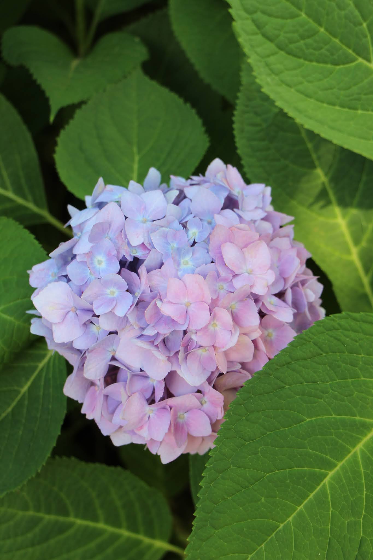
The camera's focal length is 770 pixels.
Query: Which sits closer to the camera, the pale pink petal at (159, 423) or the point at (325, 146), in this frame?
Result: The pale pink petal at (159, 423).
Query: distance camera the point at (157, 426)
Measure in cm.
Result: 40.4 cm.
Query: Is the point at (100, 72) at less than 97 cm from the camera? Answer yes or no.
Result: Yes.
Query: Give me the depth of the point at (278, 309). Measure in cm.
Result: 41.5 cm.
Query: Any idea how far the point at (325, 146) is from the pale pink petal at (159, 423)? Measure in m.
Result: 0.235 m.
